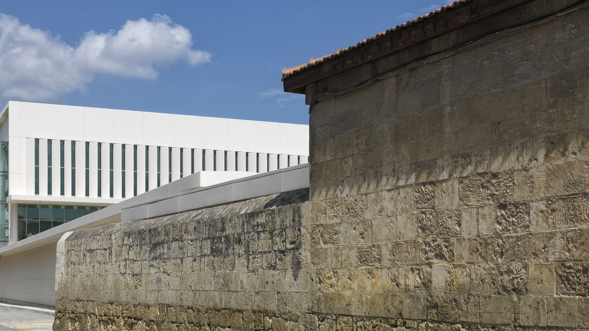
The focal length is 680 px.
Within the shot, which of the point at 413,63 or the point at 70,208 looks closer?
the point at 413,63

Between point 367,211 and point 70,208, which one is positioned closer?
point 367,211

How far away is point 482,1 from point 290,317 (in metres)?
5.23

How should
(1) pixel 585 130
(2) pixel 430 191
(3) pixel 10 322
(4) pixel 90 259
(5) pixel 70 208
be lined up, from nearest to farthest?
(1) pixel 585 130 < (2) pixel 430 191 < (4) pixel 90 259 < (3) pixel 10 322 < (5) pixel 70 208

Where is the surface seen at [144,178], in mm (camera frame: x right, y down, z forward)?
(-10822, 977, 49567)

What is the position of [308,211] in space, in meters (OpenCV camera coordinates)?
(0.21, 0.66, 9.61)

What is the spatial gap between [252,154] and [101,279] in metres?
36.5

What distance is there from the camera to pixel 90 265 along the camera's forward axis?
16.4 metres

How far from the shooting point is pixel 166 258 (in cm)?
1336

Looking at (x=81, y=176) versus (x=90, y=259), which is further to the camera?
(x=81, y=176)

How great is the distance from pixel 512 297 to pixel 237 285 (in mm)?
5573

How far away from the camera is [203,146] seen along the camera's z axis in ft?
168

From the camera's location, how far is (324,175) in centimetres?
944

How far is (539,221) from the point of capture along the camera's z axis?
6459 millimetres

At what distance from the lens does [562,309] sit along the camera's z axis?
20.2 ft

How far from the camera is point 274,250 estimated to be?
1030 cm

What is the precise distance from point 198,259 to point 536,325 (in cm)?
719

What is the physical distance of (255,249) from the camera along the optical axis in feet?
35.3

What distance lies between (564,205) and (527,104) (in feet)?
3.61

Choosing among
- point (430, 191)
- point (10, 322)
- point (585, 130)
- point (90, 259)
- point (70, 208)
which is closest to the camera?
point (585, 130)

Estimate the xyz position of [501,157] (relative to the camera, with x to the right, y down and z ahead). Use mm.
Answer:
(2146, -79, 6920)

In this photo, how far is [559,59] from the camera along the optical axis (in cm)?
644

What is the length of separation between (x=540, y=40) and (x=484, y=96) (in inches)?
32.8
